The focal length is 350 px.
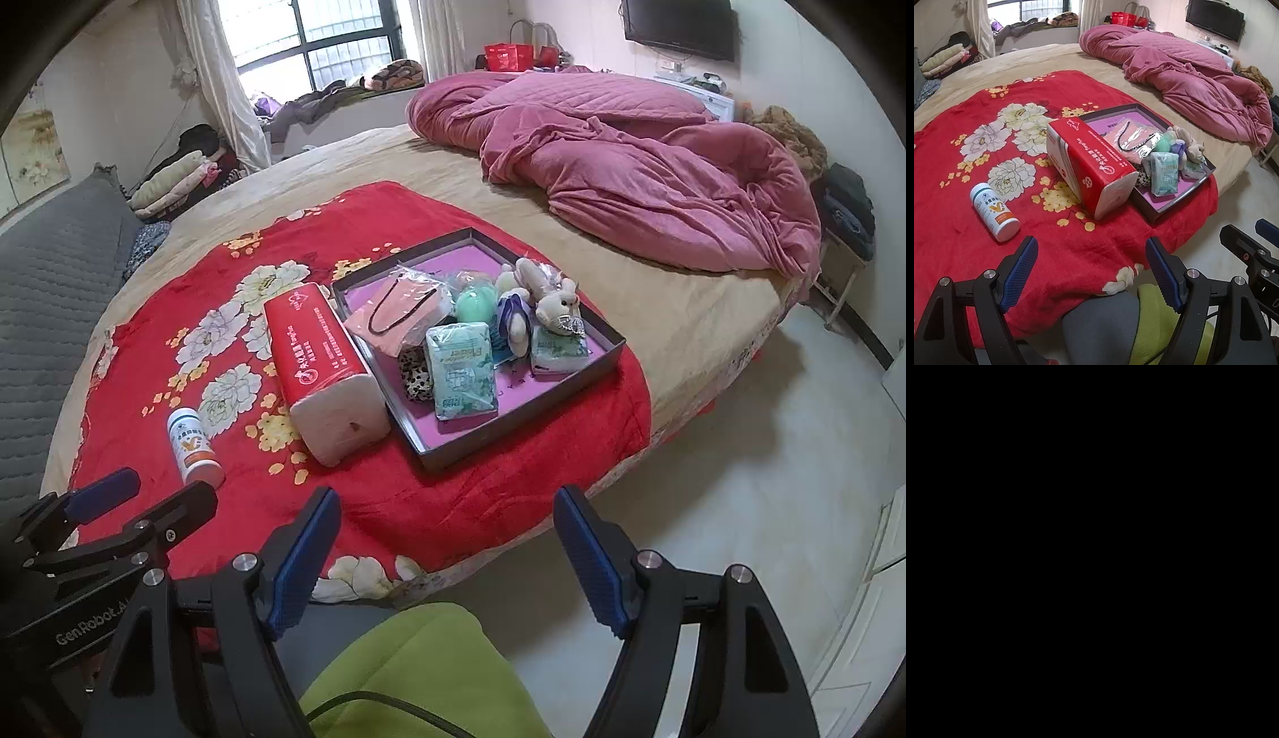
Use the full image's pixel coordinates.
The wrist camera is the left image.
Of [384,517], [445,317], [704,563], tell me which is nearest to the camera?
[384,517]

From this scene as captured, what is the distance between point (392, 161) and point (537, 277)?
0.93 metres

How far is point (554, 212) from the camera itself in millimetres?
542

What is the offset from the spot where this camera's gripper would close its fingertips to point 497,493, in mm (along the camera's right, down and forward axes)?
(39, 44, 154)

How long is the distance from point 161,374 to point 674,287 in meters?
0.82

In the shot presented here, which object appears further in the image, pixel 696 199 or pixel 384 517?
pixel 696 199

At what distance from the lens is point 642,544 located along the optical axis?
638mm

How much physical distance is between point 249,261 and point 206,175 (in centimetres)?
146.9

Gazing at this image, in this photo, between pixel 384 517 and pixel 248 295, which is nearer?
pixel 384 517

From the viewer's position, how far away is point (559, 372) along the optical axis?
323 millimetres

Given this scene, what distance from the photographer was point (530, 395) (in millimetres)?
320

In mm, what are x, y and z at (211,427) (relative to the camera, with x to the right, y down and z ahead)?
(-290, 37, 351)

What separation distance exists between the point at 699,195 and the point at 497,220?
1.284 feet

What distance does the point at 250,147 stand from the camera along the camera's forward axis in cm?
164.2

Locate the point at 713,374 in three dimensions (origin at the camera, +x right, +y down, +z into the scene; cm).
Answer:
(37.5, -3.2, 38.9)

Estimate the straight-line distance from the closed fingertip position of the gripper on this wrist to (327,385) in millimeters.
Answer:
162

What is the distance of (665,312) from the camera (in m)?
0.38

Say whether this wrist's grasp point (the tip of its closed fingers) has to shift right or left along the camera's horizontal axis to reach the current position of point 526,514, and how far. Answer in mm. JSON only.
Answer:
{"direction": "right", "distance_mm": 67}

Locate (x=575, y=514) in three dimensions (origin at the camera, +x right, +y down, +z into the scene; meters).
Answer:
(0.040, 0.037, 0.100)

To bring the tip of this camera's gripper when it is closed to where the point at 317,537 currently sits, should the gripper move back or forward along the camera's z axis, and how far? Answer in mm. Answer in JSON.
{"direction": "back", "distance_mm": 35}

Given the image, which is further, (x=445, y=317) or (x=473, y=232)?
(x=473, y=232)

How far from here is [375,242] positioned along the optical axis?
55.8cm

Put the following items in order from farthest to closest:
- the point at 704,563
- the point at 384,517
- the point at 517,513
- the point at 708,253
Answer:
the point at 704,563 > the point at 708,253 > the point at 517,513 > the point at 384,517

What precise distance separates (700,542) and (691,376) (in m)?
0.53

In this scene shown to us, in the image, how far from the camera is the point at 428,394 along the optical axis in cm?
31.5

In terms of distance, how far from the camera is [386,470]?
288 mm

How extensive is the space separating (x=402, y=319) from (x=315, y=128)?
116.50 inches
